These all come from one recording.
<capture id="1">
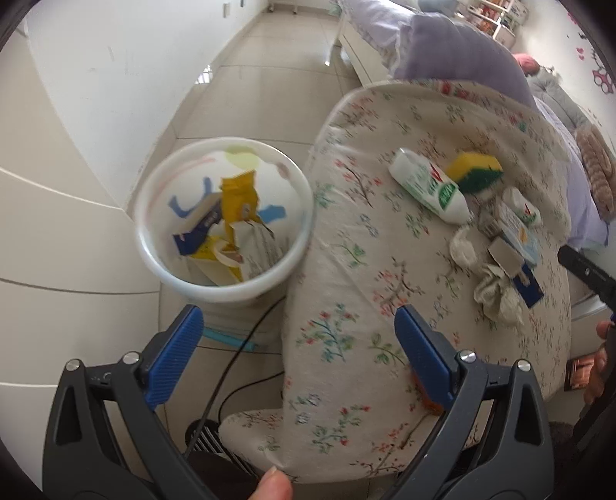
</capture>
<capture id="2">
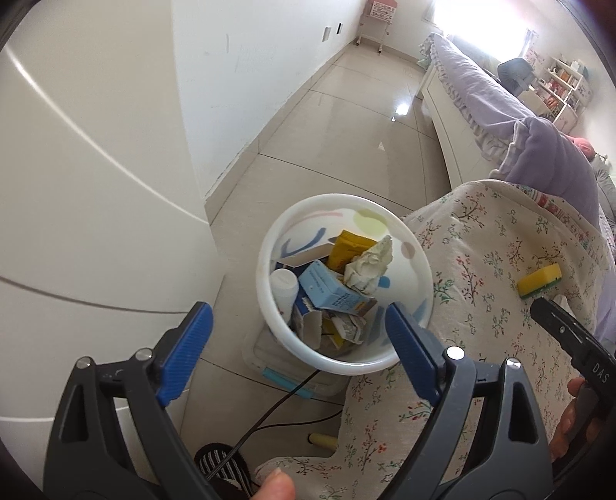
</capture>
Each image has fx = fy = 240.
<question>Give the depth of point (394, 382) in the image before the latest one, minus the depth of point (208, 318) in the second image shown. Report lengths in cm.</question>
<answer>6.0 cm</answer>
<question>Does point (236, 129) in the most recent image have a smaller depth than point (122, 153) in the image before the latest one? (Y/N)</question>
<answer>N</answer>
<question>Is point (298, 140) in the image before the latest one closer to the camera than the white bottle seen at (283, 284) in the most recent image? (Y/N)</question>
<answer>N</answer>
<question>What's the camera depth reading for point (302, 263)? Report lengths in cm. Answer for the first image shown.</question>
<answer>Approximately 21.4 cm</answer>
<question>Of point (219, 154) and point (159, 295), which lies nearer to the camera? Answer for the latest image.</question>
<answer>Point (159, 295)</answer>
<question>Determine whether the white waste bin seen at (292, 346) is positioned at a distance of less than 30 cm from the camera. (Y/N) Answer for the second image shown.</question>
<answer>Y</answer>
